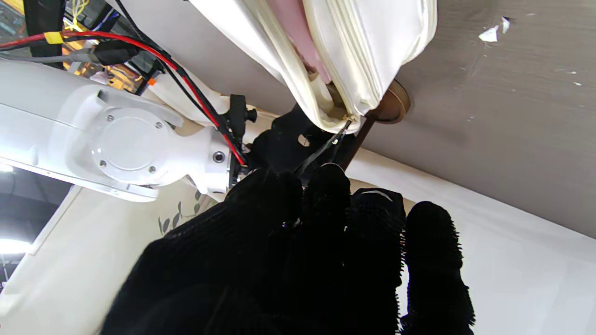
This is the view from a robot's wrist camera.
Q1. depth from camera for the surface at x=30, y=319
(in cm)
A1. Depth: 83.5 cm.

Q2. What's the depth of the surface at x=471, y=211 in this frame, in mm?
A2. It's roughly 490 mm from the lens.

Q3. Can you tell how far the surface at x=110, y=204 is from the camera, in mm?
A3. The depth is 888 mm.

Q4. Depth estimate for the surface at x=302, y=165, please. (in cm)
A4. Looks like 27.8 cm.

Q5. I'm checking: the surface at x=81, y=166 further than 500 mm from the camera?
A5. Nope

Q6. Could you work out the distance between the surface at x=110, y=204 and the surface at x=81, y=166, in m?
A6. It comes to 0.781 m.

